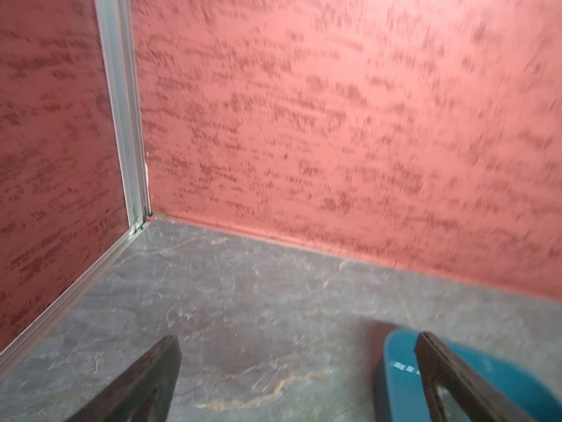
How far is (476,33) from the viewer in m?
0.346

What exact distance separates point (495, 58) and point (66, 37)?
631 mm

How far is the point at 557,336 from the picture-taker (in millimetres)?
467

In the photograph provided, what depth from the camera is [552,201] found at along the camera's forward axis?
461 mm

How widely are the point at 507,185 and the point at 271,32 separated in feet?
1.733

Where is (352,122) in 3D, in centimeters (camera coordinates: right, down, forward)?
(13.4, -15.3, 43.6)

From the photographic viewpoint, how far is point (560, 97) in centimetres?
37.2

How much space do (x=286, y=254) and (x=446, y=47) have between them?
446 mm

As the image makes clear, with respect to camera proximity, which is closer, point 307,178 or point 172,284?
point 172,284

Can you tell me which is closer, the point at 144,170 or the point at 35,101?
the point at 35,101

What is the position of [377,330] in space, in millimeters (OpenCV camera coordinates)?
(170, 195, 411)

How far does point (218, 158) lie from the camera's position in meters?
0.505

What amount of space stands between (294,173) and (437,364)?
0.442 meters

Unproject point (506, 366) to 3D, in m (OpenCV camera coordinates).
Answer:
(0.327, 0.210, 0.326)

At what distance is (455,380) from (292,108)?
17.05 inches

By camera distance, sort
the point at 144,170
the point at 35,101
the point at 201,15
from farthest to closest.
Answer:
the point at 144,170, the point at 201,15, the point at 35,101

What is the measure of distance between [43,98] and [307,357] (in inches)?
19.11

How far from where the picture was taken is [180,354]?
0.331 feet

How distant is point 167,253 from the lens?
18.60 inches

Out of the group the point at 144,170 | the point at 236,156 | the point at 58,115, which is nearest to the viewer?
the point at 58,115

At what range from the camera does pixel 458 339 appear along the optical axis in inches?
16.62

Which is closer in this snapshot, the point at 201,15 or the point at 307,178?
the point at 201,15

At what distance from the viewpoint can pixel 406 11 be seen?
0.346m
